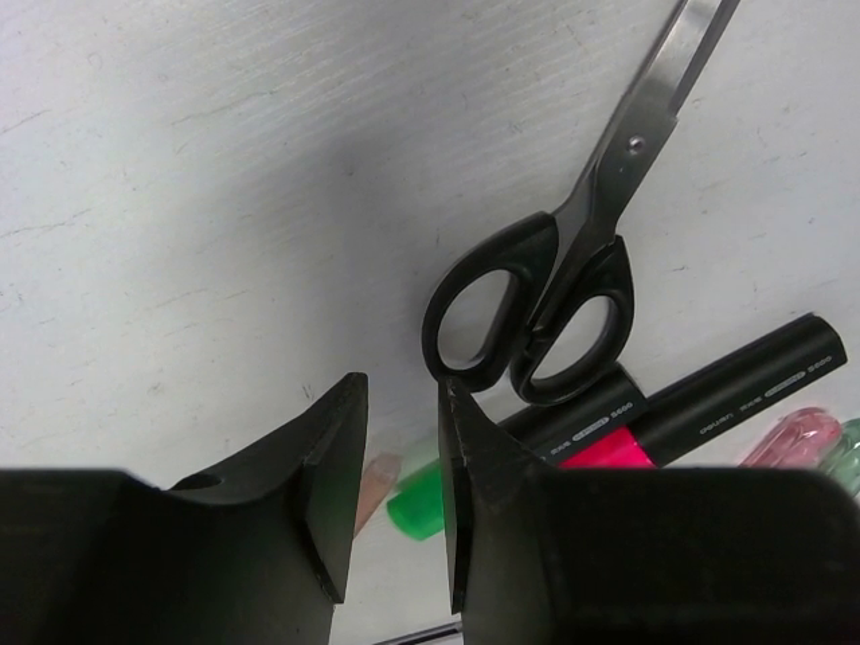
Question: Check the distance from my fingertips to the scissors. Measure in m.
Answer: 0.053 m

